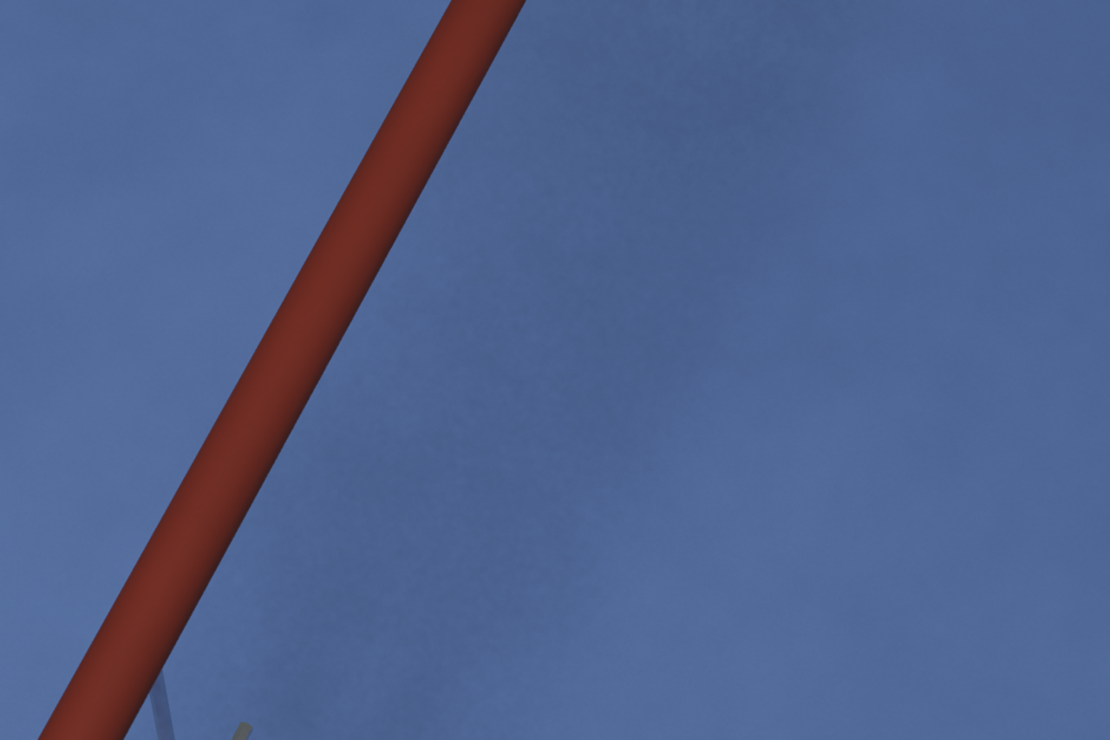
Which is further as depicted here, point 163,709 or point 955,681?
point 955,681

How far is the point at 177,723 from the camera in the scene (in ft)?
2.372

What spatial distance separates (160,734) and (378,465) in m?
0.189

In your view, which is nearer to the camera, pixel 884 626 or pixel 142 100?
pixel 884 626

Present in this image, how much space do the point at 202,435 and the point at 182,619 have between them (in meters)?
0.225

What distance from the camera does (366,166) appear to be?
0.583 meters

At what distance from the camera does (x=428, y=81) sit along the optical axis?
23.28 inches

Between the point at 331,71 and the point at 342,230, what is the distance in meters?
0.249

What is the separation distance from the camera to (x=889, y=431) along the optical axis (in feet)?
2.498

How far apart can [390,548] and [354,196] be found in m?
0.185

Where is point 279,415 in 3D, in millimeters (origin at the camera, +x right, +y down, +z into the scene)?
(-52, 9, 557)

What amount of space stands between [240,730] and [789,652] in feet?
0.522

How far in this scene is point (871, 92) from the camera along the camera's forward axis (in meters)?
0.813

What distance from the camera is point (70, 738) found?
52.3 centimetres

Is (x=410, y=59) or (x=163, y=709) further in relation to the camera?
(x=410, y=59)

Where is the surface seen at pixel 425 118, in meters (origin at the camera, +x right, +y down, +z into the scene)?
(-0.026, -0.050, 0.588)

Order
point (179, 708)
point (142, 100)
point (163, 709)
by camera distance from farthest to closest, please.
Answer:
point (142, 100) → point (179, 708) → point (163, 709)

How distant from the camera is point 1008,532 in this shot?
0.747 meters

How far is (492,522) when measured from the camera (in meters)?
0.749

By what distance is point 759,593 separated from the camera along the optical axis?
0.739 meters

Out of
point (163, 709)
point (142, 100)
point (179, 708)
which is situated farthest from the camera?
point (142, 100)

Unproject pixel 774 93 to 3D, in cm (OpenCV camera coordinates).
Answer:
(6.1, -7.6, 81.3)

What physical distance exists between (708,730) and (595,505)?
6.7 centimetres
